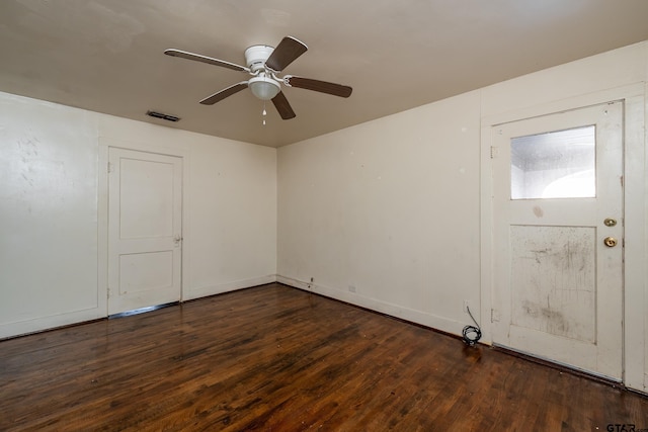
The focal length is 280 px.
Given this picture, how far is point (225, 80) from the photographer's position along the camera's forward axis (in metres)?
2.58

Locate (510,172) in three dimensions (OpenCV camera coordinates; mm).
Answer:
(1777, -414, 2666)

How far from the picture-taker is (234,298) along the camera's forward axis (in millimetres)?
4305

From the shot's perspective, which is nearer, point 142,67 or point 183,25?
point 183,25

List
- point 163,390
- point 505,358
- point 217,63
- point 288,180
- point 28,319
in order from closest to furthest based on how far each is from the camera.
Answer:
1. point 217,63
2. point 163,390
3. point 505,358
4. point 28,319
5. point 288,180

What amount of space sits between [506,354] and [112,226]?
4651 mm

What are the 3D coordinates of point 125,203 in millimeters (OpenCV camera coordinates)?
(-2611, -159, 3678)

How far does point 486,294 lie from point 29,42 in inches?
170

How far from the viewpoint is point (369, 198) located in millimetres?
3816

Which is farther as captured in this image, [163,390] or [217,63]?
[163,390]

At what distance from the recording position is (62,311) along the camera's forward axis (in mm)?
3240

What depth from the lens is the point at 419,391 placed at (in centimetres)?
208

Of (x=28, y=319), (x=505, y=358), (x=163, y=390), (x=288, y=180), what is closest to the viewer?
(x=163, y=390)

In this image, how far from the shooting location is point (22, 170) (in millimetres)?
3020

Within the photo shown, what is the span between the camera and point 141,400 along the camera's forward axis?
6.49ft

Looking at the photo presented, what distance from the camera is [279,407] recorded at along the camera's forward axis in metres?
1.90

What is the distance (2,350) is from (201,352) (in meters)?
1.93

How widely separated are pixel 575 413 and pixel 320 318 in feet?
7.78

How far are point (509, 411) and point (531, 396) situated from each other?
30 centimetres

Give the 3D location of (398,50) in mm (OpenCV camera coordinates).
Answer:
(569, -1269, 2143)

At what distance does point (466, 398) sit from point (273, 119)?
3.50m

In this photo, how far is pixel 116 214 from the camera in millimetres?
3611
